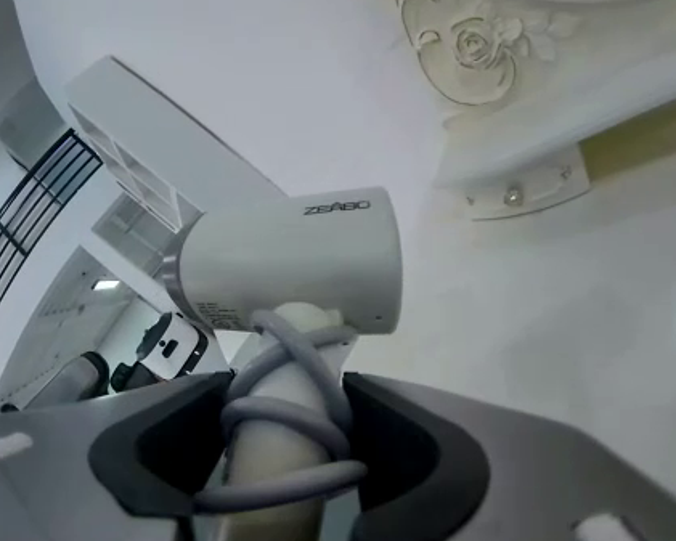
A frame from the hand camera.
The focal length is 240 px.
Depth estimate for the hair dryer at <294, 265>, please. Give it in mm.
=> 99 millimetres
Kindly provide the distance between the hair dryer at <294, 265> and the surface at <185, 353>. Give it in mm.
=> 2170 millimetres
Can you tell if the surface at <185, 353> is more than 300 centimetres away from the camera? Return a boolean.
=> false
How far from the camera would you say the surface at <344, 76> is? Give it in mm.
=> 379 millimetres
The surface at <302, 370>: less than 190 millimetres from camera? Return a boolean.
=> true
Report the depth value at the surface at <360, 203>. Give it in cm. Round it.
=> 10 centimetres
